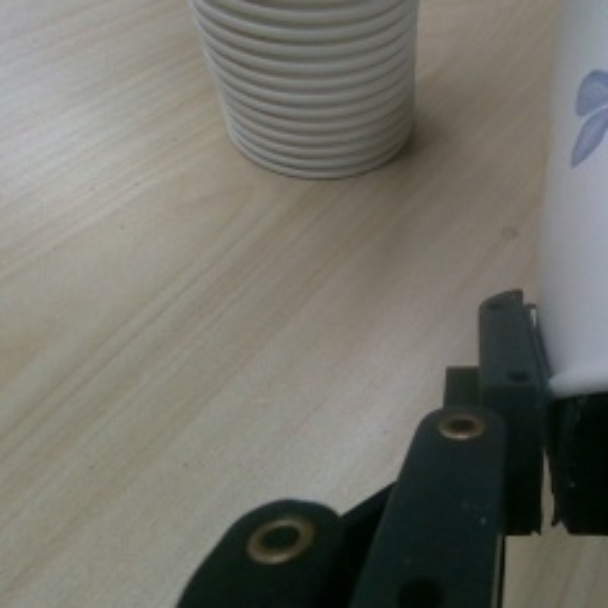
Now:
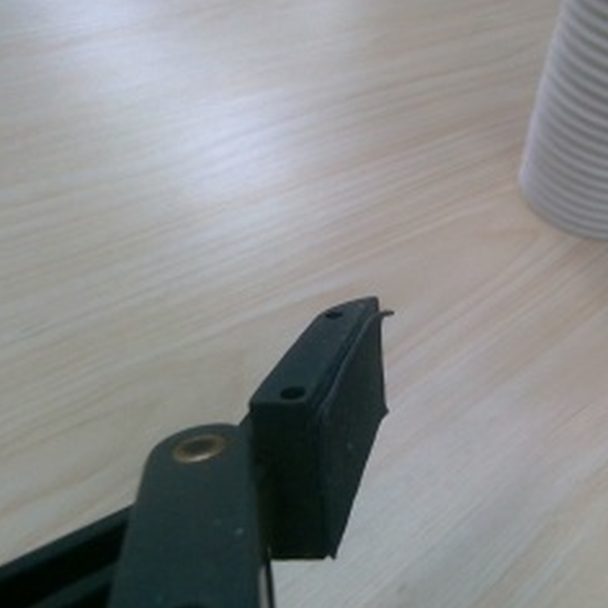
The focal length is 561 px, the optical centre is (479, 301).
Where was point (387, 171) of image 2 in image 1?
[36, 149]
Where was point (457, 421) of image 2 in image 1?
[139, 479]
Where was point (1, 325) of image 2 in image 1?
out of view
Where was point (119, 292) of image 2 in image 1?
out of view
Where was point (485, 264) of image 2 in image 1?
[180, 247]
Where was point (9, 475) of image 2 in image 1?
out of view
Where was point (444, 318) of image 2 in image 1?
[120, 338]
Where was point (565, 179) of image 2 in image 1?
[260, 112]
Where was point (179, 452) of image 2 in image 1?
on the gripper
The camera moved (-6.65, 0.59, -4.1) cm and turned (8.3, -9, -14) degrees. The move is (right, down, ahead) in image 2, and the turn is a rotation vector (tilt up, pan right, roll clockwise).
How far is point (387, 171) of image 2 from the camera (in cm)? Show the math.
In image 1: (36, 149)
Lens distortion: small
With the camera's turn undone = (36, 149) rotated by (-8.3, 9, 14) degrees = (209, 164)
Parallax in x = 209 - 387 = -178 px
Pixels from centre = 209 - 479 = -270 px
Depth = (focal length * move right - pixels from centre * move ahead) / parallax = (561 * (-6.65) - (-270) * (-4.1)) / (-178) = (-3730.65 - 1107) / (-178) = -4837.65 / (-178) = 27.2 cm
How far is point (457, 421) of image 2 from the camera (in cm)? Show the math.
In image 1: (139, 479)
Lens distortion: small
With the camera's turn undone = (139, 479) rotated by (-8.3, 9, 14) degrees = (197, 477)
Parallax in x = 197 - 457 = -260 px
Pixels from centre = 197 - 479 = -282 px
Depth = (focal length * move right - pixels from centre * move ahead) / parallax = (561 * (-6.65) - (-282) * (-4.1)) / (-260) = (-3730.65 - 1156.2) / (-260) = -4886.85 / (-260) = 18.8 cm
